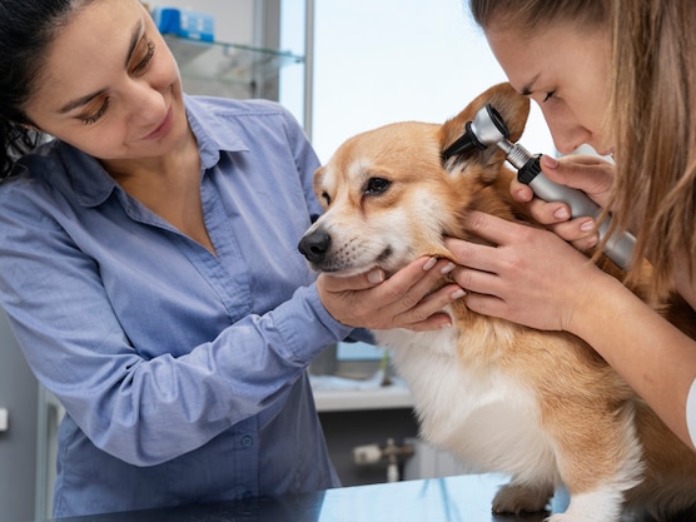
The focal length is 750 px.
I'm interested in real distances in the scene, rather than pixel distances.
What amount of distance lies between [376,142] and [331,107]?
145cm

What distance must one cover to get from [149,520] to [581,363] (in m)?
0.60

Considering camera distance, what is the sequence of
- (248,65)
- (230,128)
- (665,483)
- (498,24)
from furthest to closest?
(248,65) > (230,128) > (665,483) > (498,24)

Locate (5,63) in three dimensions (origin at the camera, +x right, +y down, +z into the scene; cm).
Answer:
(-44, -26, 98)

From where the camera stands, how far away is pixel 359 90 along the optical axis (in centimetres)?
262

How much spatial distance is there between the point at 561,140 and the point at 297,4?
1711 millimetres

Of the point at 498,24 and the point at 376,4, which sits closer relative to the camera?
the point at 498,24

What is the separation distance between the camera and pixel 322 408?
2254 millimetres

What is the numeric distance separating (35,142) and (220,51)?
1140mm

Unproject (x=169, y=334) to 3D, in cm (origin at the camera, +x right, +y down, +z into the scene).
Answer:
(-26, 11, 111)

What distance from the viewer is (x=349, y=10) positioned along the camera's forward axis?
8.58ft

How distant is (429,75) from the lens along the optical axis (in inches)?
107

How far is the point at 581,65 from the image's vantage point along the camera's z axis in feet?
2.57

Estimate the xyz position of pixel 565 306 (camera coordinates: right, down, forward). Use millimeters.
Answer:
(256, 53, 886)

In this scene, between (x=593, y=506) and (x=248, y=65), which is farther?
(x=248, y=65)

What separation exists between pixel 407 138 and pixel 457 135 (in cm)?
9

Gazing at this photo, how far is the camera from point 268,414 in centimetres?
118

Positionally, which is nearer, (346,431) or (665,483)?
(665,483)

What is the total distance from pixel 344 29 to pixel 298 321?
1.84 meters

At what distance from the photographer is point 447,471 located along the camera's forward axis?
241 centimetres

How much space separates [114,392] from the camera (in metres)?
1.00

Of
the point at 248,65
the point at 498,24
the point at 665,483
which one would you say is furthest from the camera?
the point at 248,65

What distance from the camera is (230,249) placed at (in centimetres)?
118
